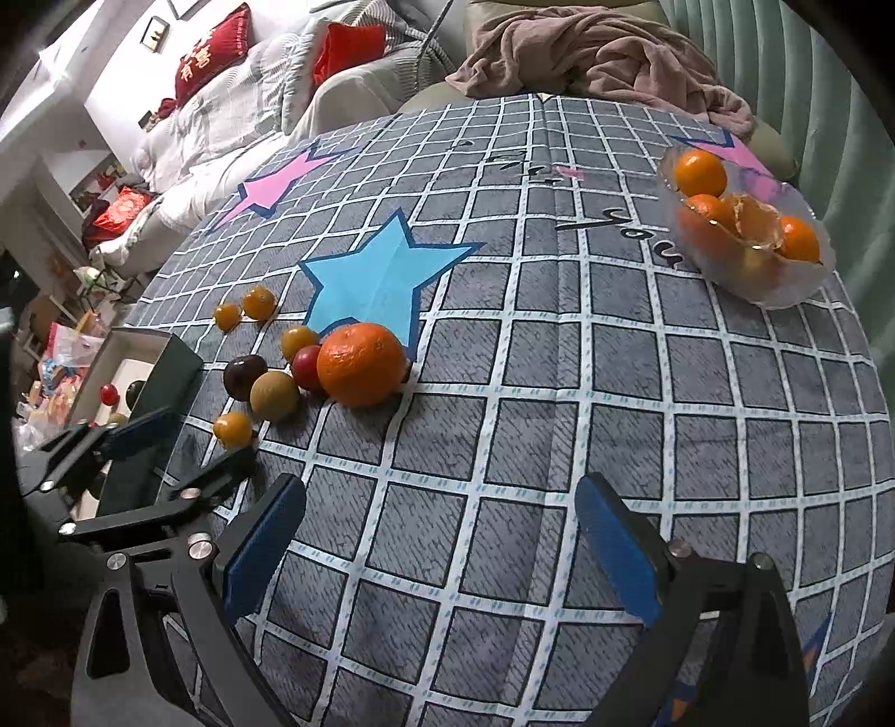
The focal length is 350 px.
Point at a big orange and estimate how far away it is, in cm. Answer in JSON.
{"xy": [362, 362], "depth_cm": 13.8}
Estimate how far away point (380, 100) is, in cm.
62.9
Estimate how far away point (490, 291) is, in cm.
17.6
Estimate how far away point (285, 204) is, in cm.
31.9
